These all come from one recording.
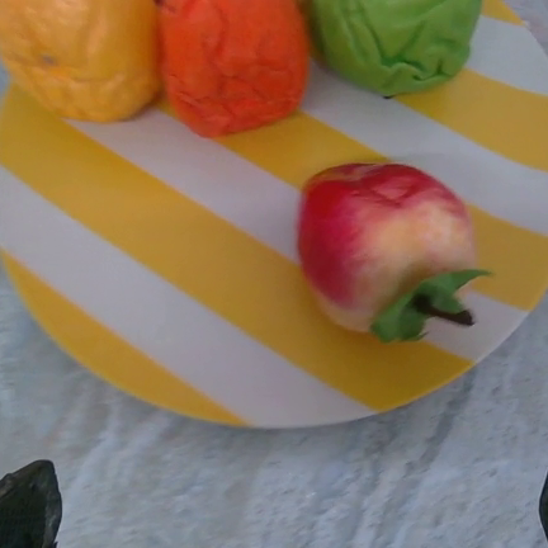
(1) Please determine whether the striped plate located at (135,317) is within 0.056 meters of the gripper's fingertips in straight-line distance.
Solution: no
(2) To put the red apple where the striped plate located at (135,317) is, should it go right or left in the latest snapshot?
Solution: left
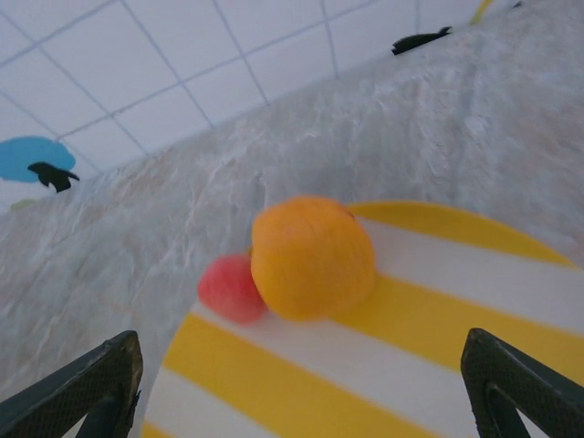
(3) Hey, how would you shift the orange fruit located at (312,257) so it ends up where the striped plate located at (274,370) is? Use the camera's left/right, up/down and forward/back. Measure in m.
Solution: 0.019 meters left / 0.066 meters down / 0.040 meters forward
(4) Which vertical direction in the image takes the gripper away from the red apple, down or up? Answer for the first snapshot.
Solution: down
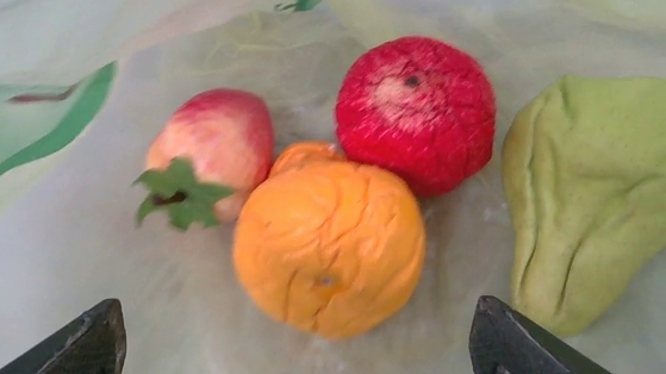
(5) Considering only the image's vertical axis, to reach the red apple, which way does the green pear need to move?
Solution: up
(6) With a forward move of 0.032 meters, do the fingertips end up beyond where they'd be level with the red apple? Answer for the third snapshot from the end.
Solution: no
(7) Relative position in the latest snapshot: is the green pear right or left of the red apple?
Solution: right
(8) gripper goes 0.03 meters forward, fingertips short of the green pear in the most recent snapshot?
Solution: yes
